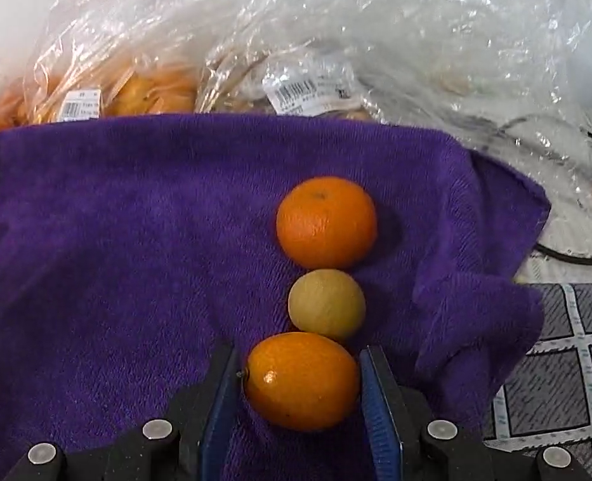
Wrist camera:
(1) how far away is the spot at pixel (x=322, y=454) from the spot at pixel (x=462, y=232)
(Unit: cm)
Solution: roughly 9 cm
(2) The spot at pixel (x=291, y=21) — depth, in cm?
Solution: I'd estimate 24 cm.
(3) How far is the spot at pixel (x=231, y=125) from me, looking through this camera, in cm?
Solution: 20 cm or so.
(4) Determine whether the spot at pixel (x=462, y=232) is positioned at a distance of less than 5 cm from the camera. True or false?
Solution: False.
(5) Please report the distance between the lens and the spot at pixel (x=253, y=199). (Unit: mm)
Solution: I'd say 194 mm.
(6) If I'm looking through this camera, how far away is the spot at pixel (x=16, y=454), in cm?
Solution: Roughly 11 cm from the viewpoint.
